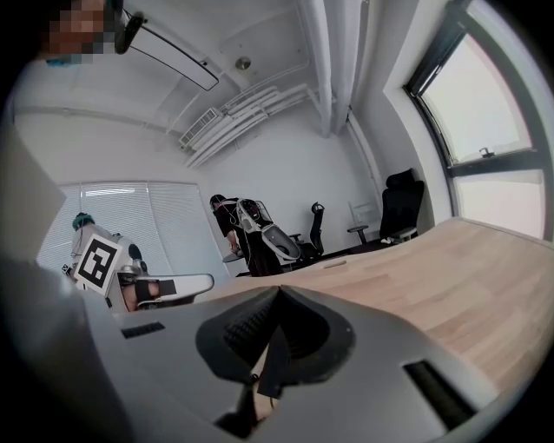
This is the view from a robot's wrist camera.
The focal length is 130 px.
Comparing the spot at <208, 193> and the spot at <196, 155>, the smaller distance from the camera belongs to the spot at <196, 155>.
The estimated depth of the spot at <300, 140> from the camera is 2.04 m.
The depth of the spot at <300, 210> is 2.20 m.
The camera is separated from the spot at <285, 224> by 2.31 m.
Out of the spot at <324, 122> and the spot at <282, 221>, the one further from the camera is the spot at <282, 221>.
